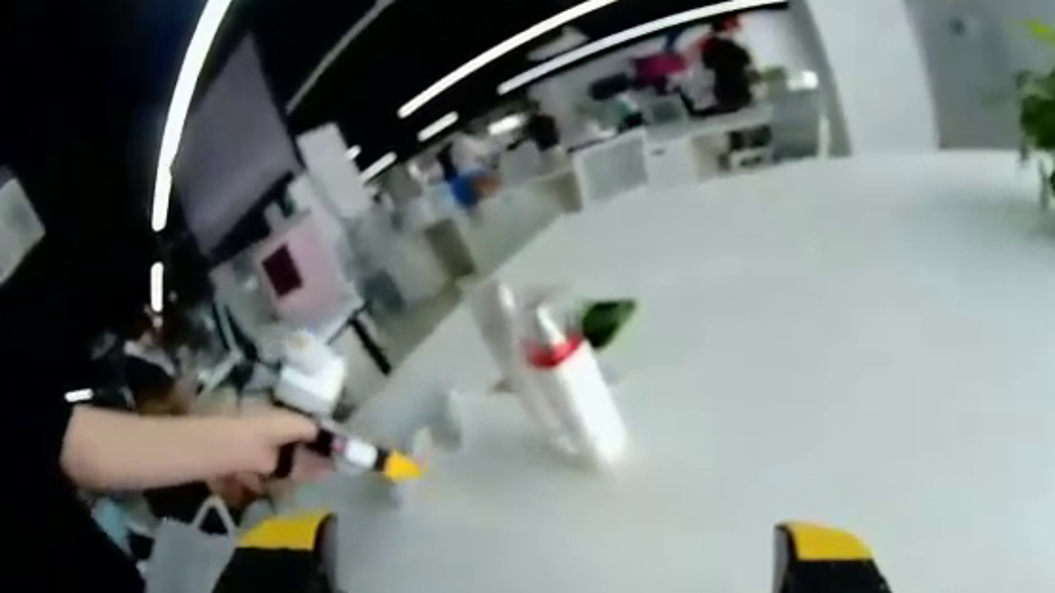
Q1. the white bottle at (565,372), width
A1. 4.5 centimetres

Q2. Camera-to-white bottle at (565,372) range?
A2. 29.1 centimetres

